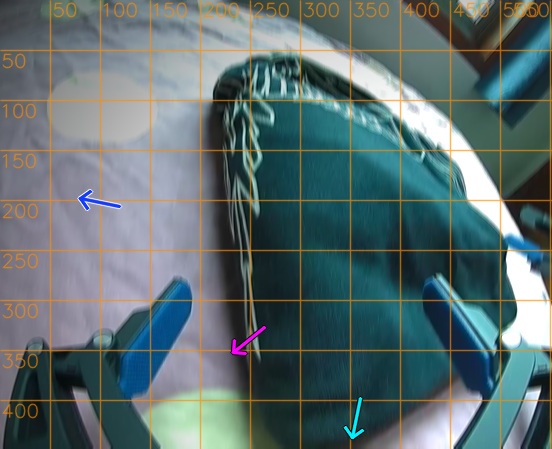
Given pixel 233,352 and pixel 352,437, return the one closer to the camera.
Pixel 352,437
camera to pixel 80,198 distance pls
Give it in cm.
14.6 centimetres
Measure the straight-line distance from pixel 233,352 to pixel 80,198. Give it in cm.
13.1 centimetres
